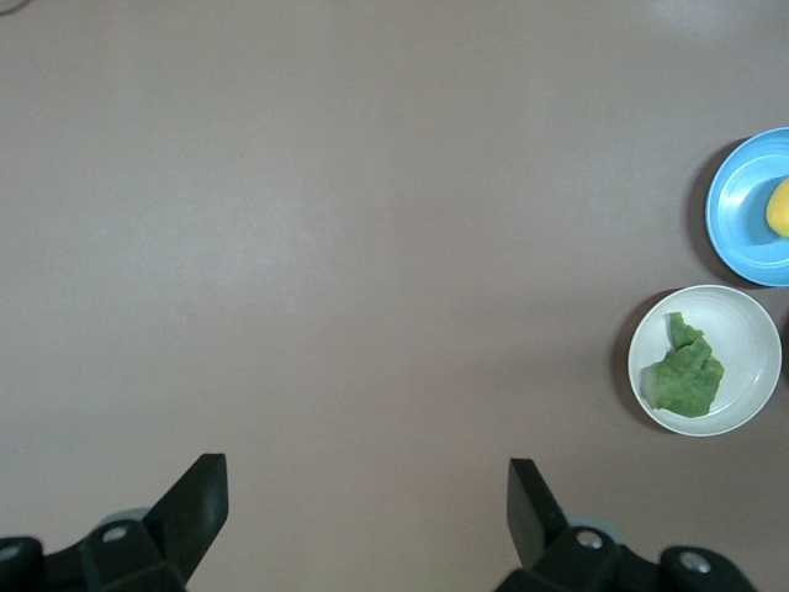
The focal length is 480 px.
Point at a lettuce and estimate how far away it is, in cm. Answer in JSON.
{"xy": [687, 368], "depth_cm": 60.6}
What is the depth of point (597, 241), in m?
0.620
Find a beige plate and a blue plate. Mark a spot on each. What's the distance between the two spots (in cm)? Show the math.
Beige plate: at (746, 345), depth: about 62.6 cm
Blue plate: at (737, 222), depth: about 61.0 cm
Difference in the image plane: about 16.2 cm
Depth difference = 62.6 - 61.0 = 1.6 cm
Total distance = sqrt(difference in the image plane^2 + depth difference^2) = sqrt(16.2^2 + 1.6^2) = 16.3 cm
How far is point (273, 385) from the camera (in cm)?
63.5
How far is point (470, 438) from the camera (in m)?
0.641
